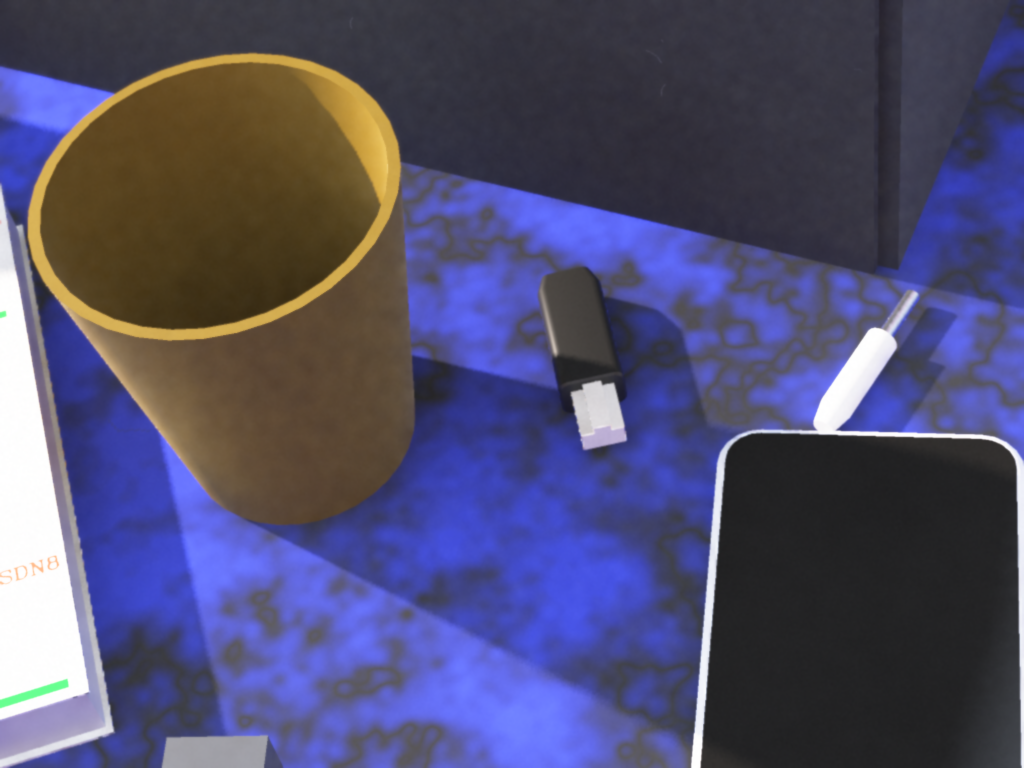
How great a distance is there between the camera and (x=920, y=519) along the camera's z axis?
526mm

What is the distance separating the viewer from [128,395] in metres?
0.59

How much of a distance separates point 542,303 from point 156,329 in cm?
13.4

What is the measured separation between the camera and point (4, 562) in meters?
0.54

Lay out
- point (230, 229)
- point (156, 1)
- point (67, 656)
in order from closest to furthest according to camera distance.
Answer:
point (67, 656)
point (230, 229)
point (156, 1)

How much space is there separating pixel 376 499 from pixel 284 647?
49mm

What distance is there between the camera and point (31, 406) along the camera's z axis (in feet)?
1.86

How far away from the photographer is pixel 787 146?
1.826 ft

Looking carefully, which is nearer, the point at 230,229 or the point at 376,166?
the point at 376,166

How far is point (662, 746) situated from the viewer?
507 millimetres

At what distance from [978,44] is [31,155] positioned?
28.9 cm

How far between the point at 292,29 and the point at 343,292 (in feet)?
0.48

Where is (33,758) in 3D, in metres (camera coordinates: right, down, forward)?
(-0.120, 0.094, 0.528)

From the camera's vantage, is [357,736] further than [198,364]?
Yes

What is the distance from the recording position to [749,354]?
57.3cm

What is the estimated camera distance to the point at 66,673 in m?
0.52

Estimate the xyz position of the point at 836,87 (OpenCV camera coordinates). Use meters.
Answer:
(0.082, -0.075, 0.531)
